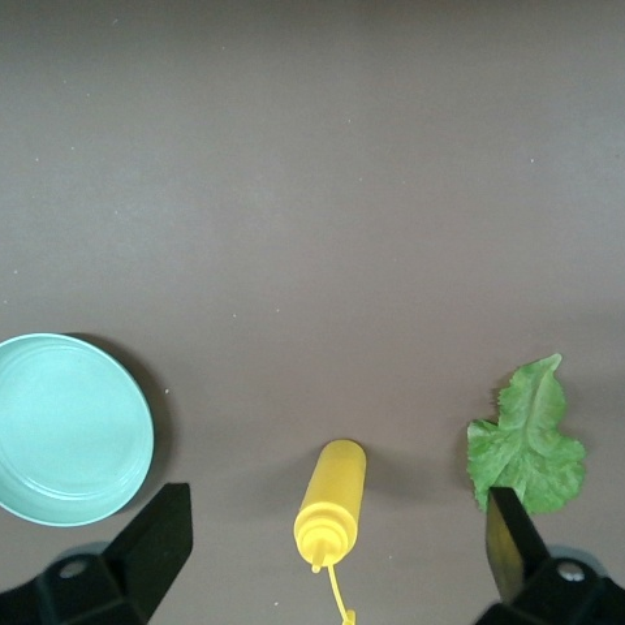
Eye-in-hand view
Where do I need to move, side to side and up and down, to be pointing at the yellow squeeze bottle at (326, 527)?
0.024 m to the left and 0.116 m down.
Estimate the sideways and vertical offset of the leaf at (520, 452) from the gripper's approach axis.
0.152 m to the right and 0.111 m down.
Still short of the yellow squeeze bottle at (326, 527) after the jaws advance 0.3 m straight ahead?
Nope.
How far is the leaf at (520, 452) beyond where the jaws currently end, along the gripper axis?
0.311 m.
